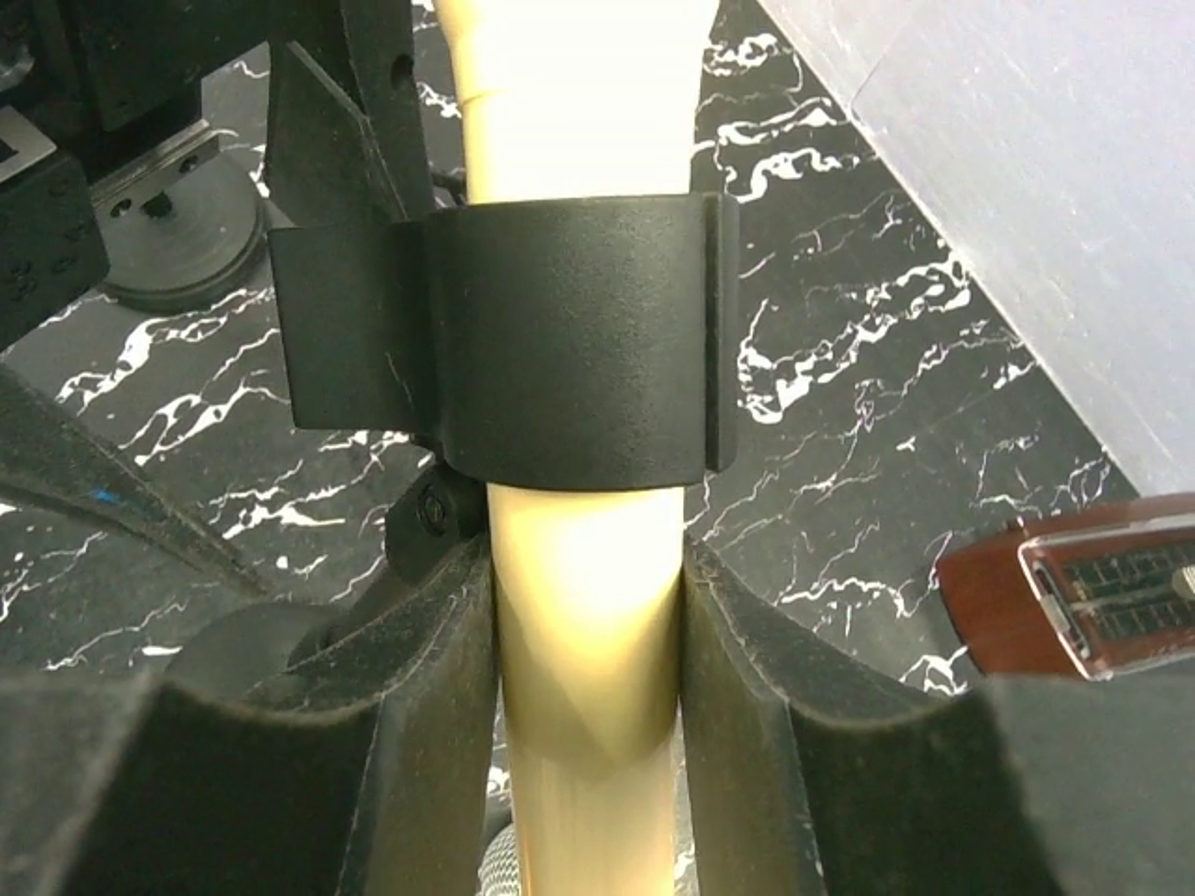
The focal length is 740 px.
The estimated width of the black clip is 1.5 in.
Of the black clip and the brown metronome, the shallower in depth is the black clip.
